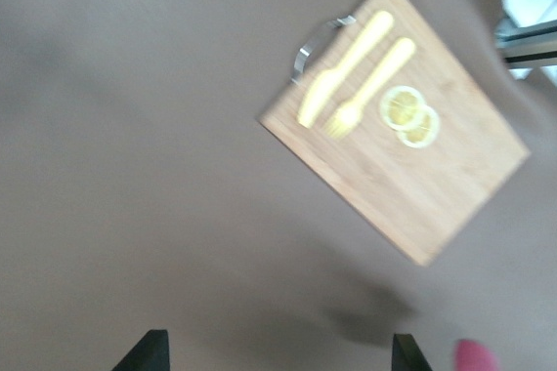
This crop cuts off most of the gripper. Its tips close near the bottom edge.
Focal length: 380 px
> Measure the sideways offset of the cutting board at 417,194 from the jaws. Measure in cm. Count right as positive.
17.2
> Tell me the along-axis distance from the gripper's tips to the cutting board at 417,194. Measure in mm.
388
